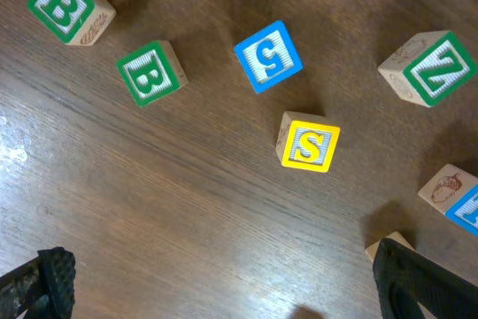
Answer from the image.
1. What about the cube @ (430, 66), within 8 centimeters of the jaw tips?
No.
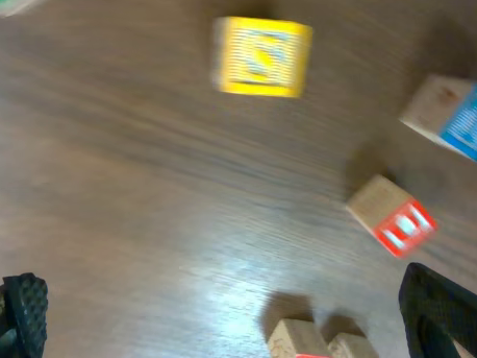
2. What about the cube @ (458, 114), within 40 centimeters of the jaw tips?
Yes.
